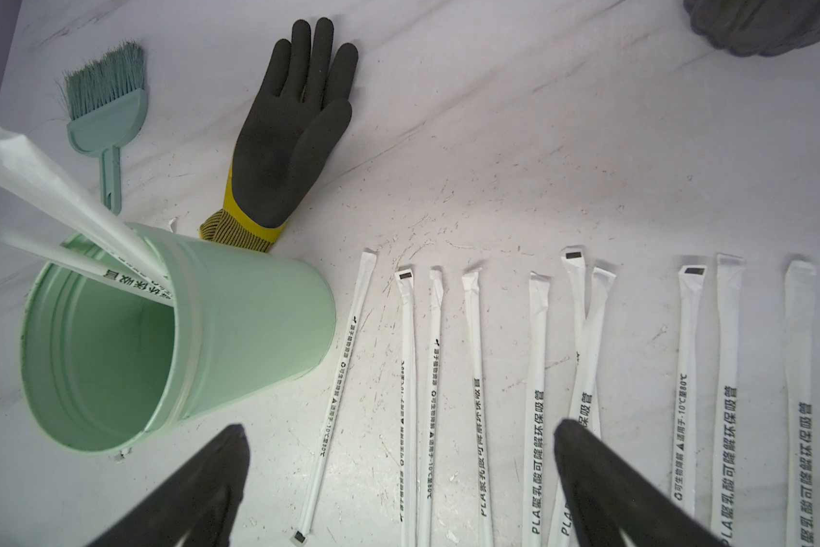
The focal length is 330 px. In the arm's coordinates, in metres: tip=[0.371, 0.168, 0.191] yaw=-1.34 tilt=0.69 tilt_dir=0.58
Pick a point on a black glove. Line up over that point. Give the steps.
Black glove: pixel (299, 117)
Where the gripper would land: (457, 365)
Offset right in the picture: about -0.139 m
Offset up in the picture: about 0.204 m
Picture right, in the arm's axes = (cos(yaw), sin(yaw)) = (cos(-1.34), sin(-1.34)) = (0.229, -0.973)
Picture up, in the arm's axes = (-sin(yaw), cos(yaw)) = (0.973, 0.229)
Move = offset right * picture right + offset up * picture up = -0.139 * (0.229, -0.973) + 0.204 * (0.973, 0.229) = (0.167, 0.182) m
Target = tip + move = (0.371, 0.168) + (0.167, 0.182) = (0.538, 0.350) m
Distance to move = sqrt(0.167^2 + 0.182^2) = 0.247 m
Lined up before moving (within 0.02 m)? 0.247 >= 0.02, so no
